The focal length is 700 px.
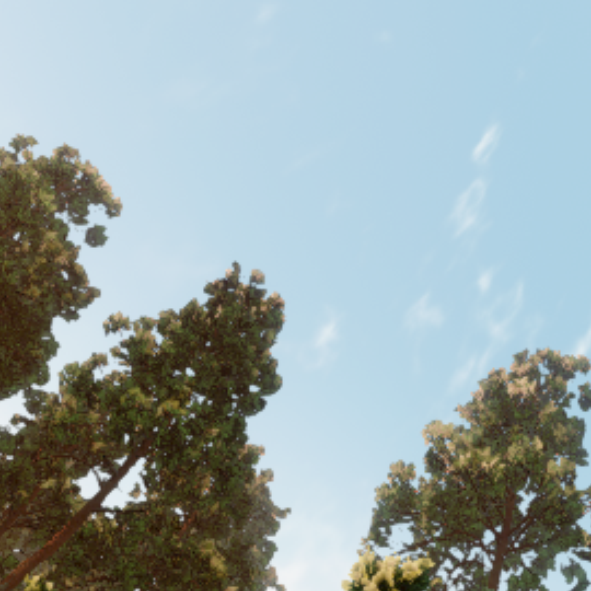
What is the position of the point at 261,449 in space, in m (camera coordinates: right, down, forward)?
(-2.35, 11.83, 52.44)

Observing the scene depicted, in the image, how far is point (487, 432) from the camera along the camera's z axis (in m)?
61.8

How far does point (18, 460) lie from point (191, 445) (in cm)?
1572

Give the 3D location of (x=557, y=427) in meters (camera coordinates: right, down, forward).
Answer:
(24.66, 12.40, 61.92)

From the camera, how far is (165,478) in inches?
1567

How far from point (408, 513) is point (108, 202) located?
32952 mm

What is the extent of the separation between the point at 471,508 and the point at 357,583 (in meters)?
39.5

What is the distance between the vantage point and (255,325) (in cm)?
4309

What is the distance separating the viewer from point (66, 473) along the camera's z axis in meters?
44.4

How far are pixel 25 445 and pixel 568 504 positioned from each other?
36.3 meters

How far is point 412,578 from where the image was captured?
18.0 meters

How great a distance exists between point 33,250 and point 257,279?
15.5m

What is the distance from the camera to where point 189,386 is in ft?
120

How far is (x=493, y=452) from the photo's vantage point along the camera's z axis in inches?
2159

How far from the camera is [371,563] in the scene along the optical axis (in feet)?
61.8

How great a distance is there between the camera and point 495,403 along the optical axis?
6441 centimetres

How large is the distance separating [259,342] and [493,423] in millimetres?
24815

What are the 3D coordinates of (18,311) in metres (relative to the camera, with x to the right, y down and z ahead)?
(-15.58, 1.70, 45.31)
